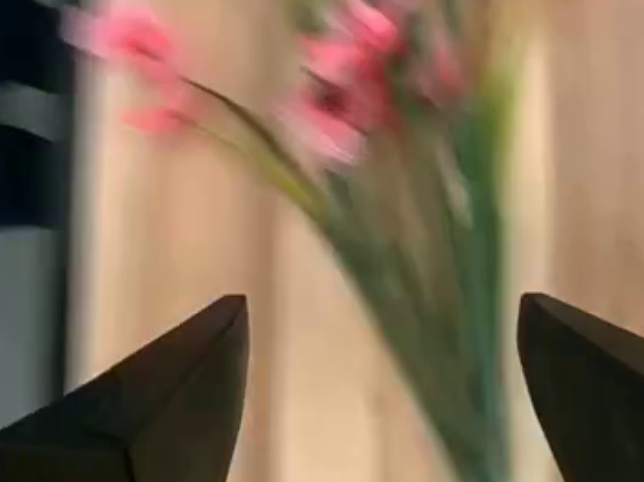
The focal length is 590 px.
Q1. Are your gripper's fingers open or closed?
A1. Open

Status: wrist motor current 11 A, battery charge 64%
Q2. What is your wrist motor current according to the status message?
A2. 11 A

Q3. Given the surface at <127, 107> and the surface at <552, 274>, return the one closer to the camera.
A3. surface at <552, 274>

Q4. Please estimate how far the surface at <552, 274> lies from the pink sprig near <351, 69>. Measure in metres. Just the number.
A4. 0.089

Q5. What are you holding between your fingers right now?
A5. You don't appear to be holding anything; there is a clear gap between your fingers and nothing is gripped.

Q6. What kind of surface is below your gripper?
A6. A light brown, wood-like surface

